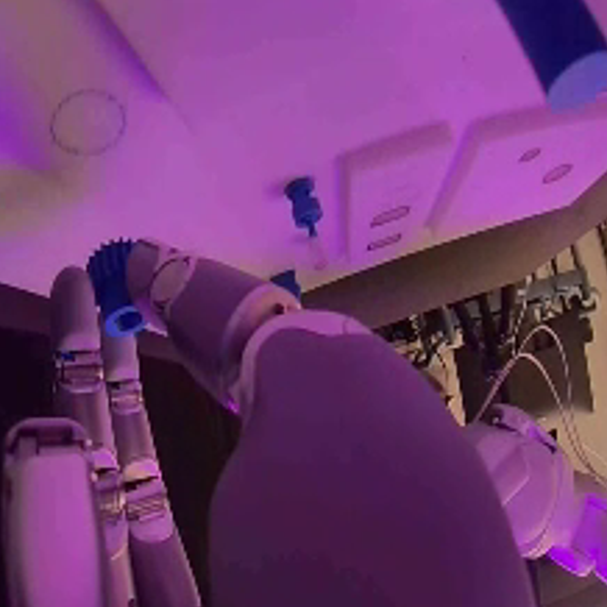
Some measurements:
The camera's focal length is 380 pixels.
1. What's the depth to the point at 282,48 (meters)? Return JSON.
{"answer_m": 0.098}
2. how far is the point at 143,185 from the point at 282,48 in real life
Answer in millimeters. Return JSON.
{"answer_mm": 71}
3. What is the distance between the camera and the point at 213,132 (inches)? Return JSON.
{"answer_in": 5.0}
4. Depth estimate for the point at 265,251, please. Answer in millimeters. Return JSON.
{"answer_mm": 239}
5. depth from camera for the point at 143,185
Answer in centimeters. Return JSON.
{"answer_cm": 13.7}
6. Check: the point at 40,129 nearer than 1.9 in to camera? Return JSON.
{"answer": false}
